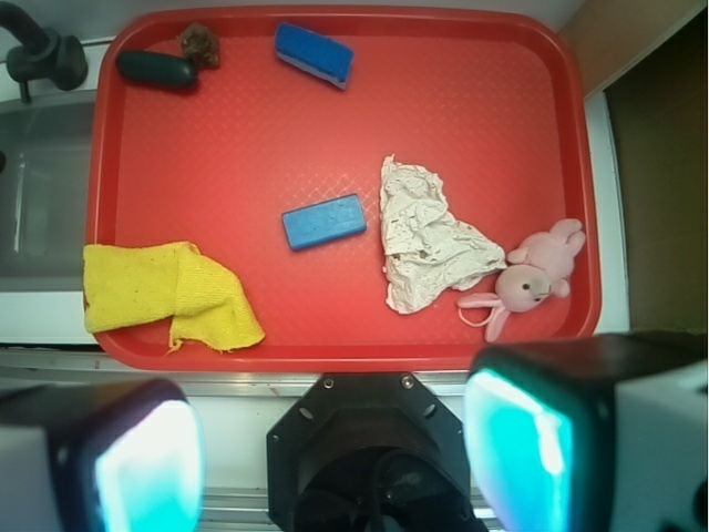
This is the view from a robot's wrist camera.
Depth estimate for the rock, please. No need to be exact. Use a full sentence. The rock is at a depth of 308 mm.
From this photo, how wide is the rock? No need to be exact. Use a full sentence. The span of the rock from edge to edge is 32 mm.
